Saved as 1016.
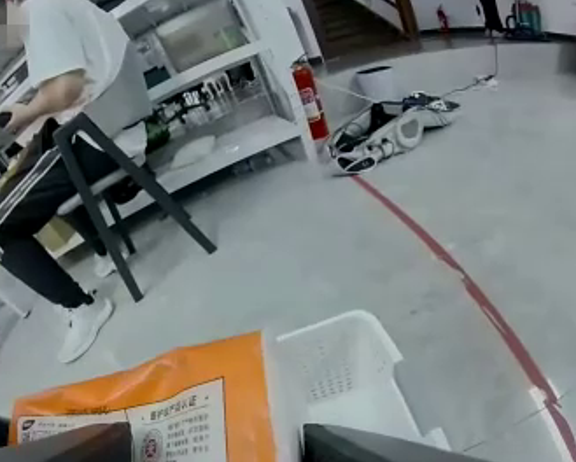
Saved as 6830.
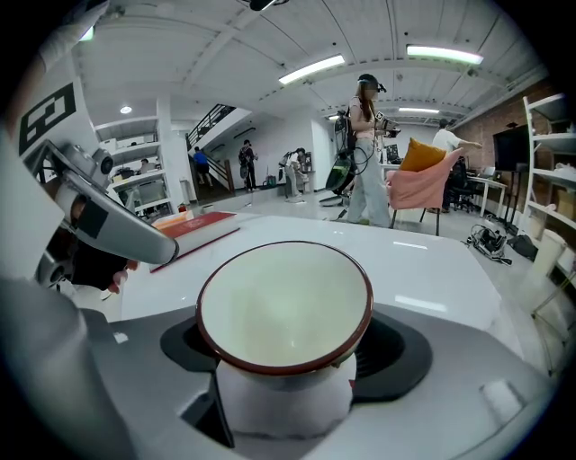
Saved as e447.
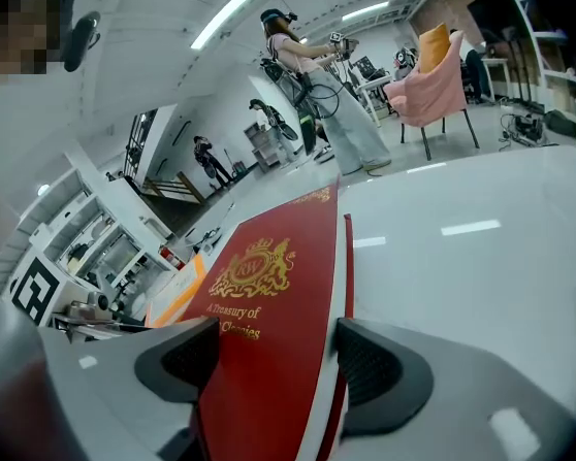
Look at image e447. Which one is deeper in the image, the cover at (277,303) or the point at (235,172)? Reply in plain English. the point at (235,172)
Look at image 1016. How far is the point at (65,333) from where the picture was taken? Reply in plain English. The depth is 80.5 cm.
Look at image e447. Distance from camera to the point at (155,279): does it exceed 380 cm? No
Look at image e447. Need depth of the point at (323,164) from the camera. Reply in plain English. 200.8 cm.
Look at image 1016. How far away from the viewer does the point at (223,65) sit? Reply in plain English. The depth is 109.6 cm.
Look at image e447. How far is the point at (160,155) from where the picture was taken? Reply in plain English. Estimated at 440.7 cm.
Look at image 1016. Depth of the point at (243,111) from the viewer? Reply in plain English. Its depth is about 178.9 cm.
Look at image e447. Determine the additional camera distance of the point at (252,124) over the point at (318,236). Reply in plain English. 349.0 cm farther.
